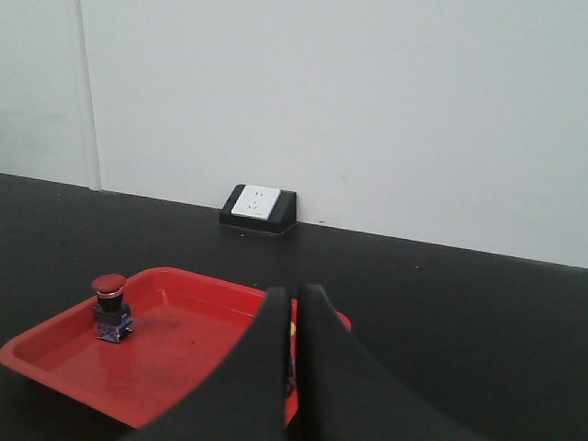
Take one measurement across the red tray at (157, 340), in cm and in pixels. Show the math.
Actual span ≈ 26.8 cm
Edges: (59, 391), (257, 289)
Span in the image = sqrt((257 - 59)^2 + (391 - 289)^2) = 223 px
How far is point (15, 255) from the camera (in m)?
0.810
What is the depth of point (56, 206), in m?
1.085
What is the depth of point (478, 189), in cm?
84.9
